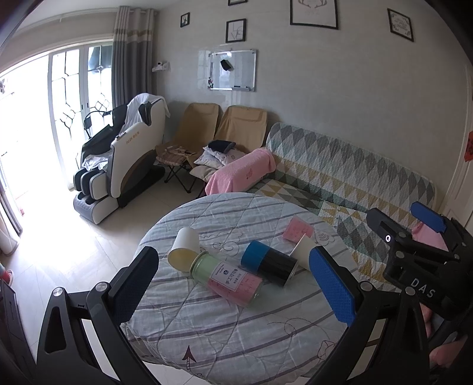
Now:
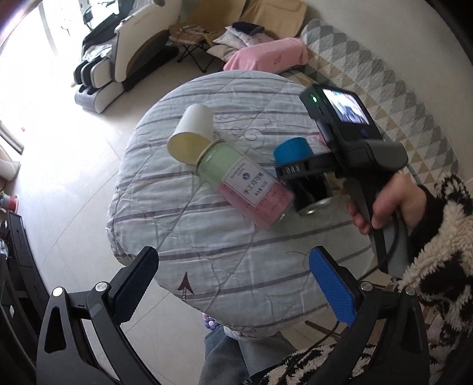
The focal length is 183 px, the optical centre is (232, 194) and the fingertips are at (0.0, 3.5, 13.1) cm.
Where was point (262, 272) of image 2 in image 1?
[249, 340]
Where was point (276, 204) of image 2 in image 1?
[249, 286]
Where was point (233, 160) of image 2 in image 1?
[215, 264]
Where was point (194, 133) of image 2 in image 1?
[186, 248]
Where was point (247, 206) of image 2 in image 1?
[229, 292]
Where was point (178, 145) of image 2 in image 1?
[175, 258]
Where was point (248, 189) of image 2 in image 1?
[228, 280]
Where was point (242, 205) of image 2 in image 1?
[226, 293]
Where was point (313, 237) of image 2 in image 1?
[288, 309]
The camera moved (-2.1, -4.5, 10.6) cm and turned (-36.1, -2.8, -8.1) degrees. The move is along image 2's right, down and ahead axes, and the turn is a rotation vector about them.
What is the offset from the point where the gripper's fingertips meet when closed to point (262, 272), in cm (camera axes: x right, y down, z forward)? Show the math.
Same point in image 1: (249, 340)
Lens distortion: too large to triangulate
Depth ≈ 24.8 cm
Right of the camera ≈ 4.4 cm
Down from the camera ≈ 11.4 cm
From the fingertips = (right, down, depth) - fingertips = (4.4, 11.4, 24.8) - (0.0, 3.5, 13.1) = (4.4, 7.9, 11.7) cm
Would closing now pinch that exact spot? no
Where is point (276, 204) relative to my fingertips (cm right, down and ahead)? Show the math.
Same point in image 1: (249, 286)
Lens distortion: too large to triangulate
Depth ≈ 22.1 cm
Right of the camera = (x - centre x) * depth / focal length = (276 - 232) * 22.1 / 183 = 5.3 cm
Down from the camera = (y - centre y) * depth / focal length = (204 - 194) * 22.1 / 183 = 1.2 cm
From the fingertips = (right, down, depth) - fingertips = (5.3, 1.2, 22.1) - (0.0, 3.5, 13.1) = (5.3, -2.3, 9.0) cm
Would closing now pinch that exact spot? no
